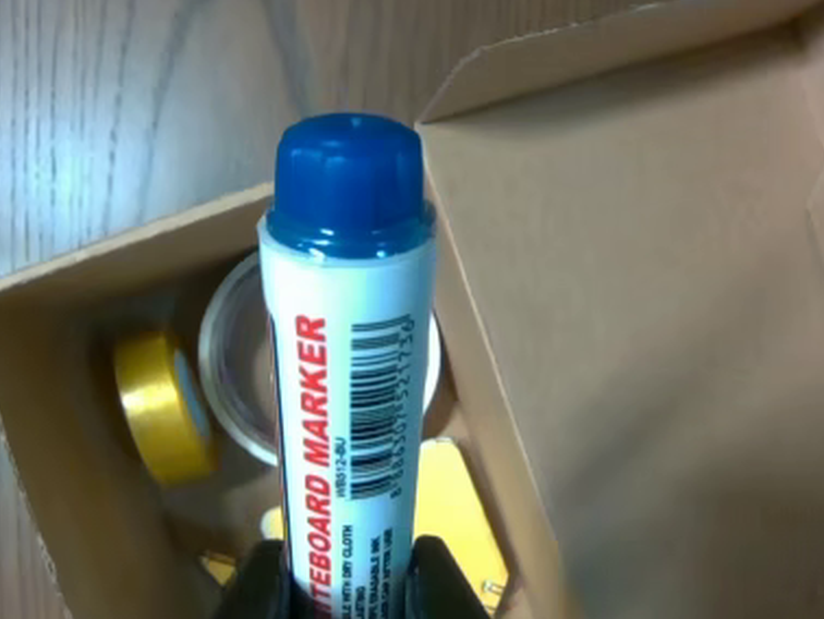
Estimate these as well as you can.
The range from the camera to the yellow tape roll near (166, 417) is 244 mm.
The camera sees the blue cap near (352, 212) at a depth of 56 mm.
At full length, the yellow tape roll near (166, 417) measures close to 53 mm.
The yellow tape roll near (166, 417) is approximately 24 mm in width.
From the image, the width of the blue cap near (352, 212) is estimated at 12 mm.
